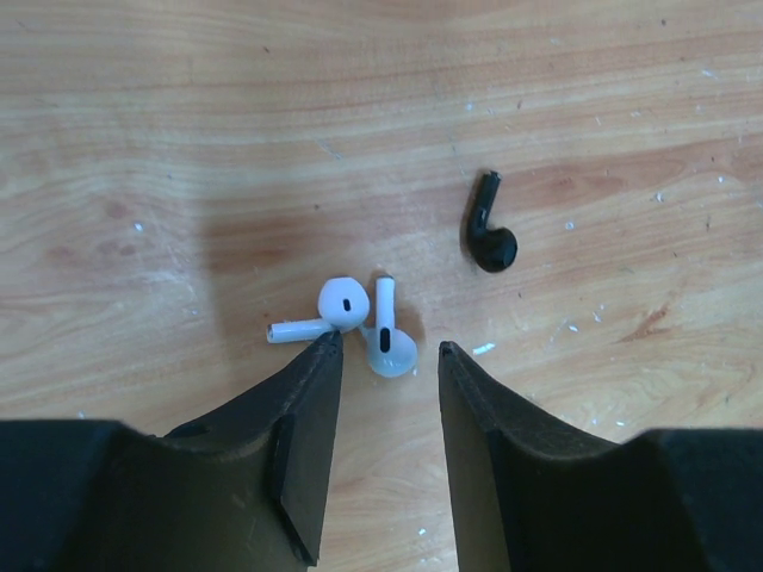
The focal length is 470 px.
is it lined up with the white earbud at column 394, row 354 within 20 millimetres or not yes
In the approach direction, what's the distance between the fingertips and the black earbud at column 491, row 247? The black earbud at column 491, row 247 is 2.5 centimetres ahead.
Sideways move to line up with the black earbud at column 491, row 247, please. I'd say 3.3 centimetres to the right.
